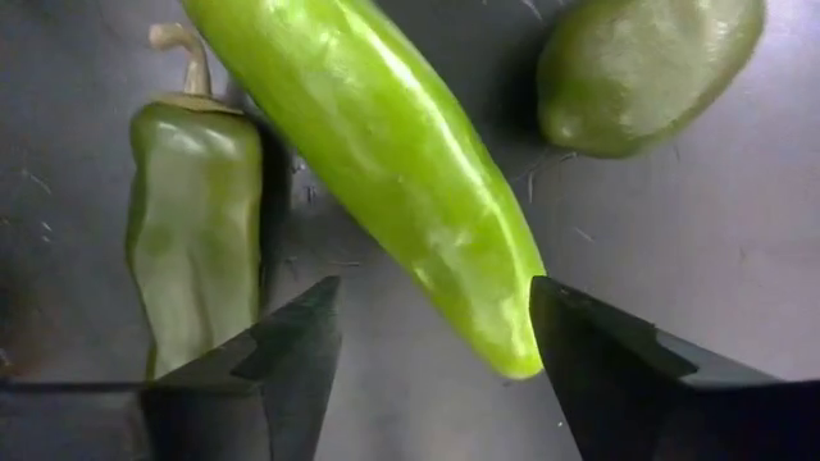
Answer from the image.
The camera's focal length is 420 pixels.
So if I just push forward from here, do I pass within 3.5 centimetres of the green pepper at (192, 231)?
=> no
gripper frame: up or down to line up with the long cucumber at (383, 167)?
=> It's up in the gripper's frame.
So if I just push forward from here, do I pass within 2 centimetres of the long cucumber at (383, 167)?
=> no
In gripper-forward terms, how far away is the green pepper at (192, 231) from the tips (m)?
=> 0.017 metres along the approach axis.
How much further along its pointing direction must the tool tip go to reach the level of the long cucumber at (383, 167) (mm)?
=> That'd be 21 millimetres.
